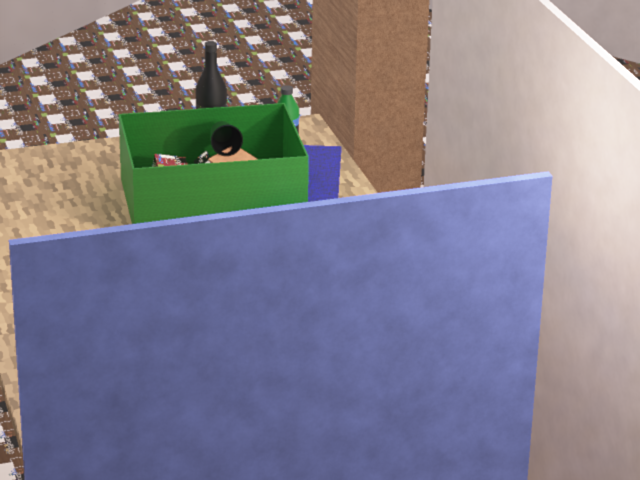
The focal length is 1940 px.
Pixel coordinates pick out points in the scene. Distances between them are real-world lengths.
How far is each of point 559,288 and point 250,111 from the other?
0.857 m

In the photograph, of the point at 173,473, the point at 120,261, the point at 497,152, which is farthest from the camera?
the point at 497,152

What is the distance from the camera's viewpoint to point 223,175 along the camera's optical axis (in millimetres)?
4375

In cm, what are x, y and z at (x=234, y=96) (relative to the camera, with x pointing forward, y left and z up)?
(725.1, 32.0, 53.7)

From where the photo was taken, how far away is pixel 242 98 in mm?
7236

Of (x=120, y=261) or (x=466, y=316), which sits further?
(x=466, y=316)

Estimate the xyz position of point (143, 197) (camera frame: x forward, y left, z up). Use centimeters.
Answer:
(436.2, 39.7, 9.6)

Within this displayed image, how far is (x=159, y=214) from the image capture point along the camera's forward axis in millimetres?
4390

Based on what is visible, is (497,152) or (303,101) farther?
(303,101)

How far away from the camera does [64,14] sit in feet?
25.321

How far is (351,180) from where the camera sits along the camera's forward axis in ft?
15.346

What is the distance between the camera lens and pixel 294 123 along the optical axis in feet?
15.477

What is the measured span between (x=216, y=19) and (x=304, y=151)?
3598mm

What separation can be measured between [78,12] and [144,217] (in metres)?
3.556

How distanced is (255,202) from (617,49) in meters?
3.533

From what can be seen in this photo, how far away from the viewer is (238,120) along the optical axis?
15.247 feet

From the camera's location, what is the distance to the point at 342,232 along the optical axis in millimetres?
3533
